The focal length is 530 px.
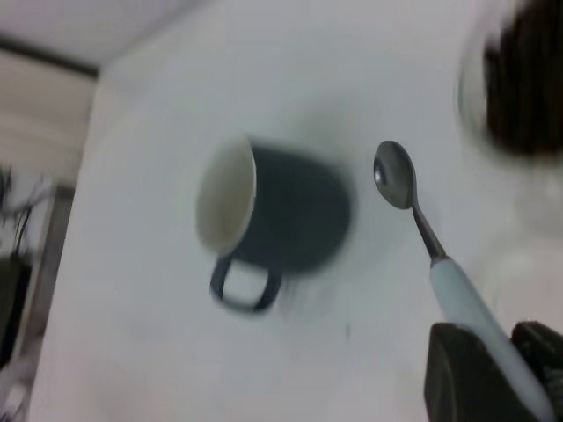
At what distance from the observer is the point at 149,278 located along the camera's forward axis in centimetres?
62.9

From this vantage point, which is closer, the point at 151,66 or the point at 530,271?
the point at 530,271

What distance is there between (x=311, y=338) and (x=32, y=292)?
1.09 meters

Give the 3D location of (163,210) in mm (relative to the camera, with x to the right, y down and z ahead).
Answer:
(-134, -6, 632)

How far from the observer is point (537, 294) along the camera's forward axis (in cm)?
27.3

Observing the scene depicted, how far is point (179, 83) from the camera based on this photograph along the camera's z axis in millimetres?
654

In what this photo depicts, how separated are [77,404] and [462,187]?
0.61m

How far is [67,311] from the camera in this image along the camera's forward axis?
2.708 feet

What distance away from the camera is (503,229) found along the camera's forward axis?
0.961ft

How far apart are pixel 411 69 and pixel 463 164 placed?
84 mm

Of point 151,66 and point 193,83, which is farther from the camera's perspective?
point 151,66

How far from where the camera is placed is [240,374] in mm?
454

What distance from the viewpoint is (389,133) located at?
0.37 metres

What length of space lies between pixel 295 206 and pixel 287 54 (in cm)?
19.0

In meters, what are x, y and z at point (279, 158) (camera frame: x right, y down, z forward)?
(0.002, -0.038, 0.354)

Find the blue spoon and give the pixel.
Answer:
(413, 198)

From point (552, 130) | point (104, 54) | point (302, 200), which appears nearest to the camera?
point (552, 130)

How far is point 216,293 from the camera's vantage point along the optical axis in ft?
1.25
